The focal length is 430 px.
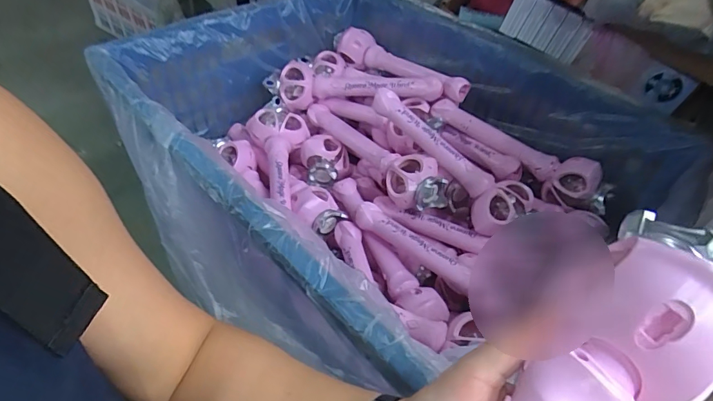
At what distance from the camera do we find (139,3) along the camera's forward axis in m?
1.635

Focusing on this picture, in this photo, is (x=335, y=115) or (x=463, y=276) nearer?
(x=463, y=276)

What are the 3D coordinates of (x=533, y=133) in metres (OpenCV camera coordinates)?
(0.342, -0.130, 0.829)

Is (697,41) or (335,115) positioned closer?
(697,41)

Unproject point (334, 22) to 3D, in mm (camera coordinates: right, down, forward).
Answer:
(-49, -392, 947)

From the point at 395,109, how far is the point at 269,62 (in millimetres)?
313

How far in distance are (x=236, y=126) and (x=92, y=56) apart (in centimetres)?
30.6

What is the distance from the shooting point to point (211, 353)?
12.05 inches

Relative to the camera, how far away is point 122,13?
1854 mm

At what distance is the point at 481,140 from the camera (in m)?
0.840

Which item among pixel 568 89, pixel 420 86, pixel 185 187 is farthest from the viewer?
pixel 420 86

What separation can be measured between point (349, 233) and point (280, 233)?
0.302m

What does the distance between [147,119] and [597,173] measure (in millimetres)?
721

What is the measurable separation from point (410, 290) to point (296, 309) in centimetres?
24.9

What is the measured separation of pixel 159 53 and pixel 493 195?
621mm

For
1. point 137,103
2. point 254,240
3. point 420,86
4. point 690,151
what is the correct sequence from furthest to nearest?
point 420,86, point 690,151, point 137,103, point 254,240

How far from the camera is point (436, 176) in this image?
2.426 feet

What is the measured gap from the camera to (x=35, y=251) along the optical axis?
17.4 cm

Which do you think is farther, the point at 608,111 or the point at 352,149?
the point at 352,149

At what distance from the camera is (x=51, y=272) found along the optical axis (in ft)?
0.587

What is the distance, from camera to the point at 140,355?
26.7 cm

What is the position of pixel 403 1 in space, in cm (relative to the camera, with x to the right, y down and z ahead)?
(9.5, -40.3, 87.0)

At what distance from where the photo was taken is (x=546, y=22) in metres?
0.793
